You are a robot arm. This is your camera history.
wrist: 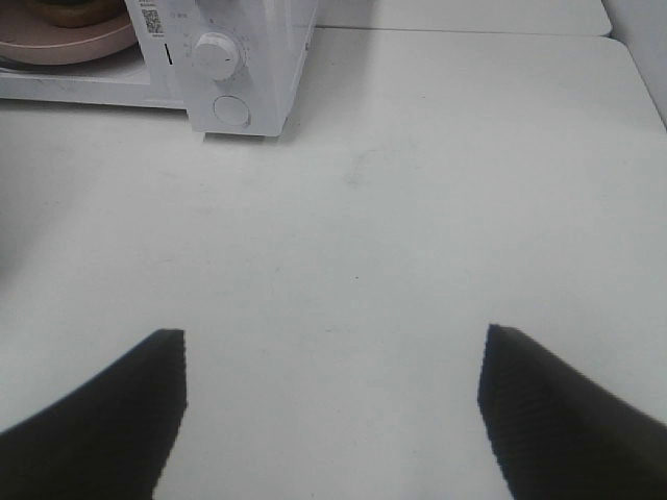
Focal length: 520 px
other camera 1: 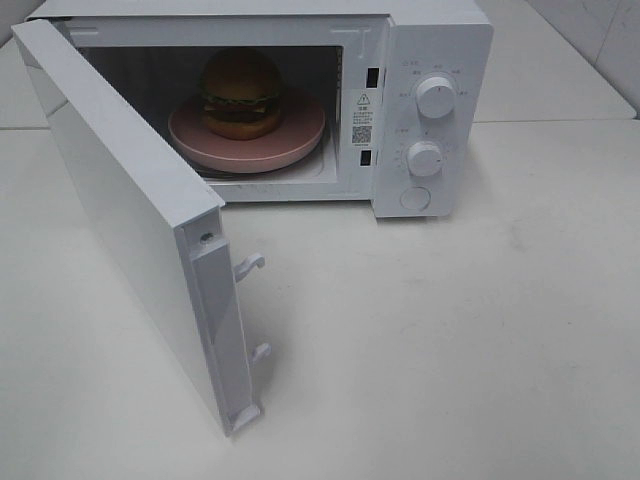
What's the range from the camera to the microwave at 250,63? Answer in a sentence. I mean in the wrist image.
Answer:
The camera is separated from the microwave at 250,63 by 18.1 inches.
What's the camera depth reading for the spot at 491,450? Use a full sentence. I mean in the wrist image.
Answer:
The distance from the camera to the spot at 491,450 comes out to 13.5 inches.
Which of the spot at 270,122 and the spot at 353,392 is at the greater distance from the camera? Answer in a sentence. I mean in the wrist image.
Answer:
Of the spot at 270,122 and the spot at 353,392, the camera is farther from the spot at 270,122.
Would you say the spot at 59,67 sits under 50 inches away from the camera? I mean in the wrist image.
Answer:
yes
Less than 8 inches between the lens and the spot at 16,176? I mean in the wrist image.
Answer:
no
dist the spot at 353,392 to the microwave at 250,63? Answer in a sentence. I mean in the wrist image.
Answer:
The vector from the spot at 353,392 to the microwave at 250,63 has a length of 11.5 inches.
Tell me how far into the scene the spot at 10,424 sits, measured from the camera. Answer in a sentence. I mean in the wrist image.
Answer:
The camera is separated from the spot at 10,424 by 14.1 inches.
